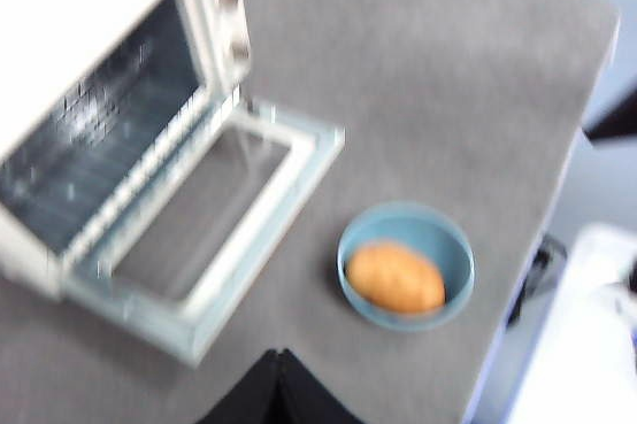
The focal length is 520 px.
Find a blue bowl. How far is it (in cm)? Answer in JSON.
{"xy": [413, 225], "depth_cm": 50.4}
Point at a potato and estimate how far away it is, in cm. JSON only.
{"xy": [392, 277], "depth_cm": 46.2}
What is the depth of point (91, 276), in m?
0.516
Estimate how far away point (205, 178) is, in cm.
59.7
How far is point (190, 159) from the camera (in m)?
0.596
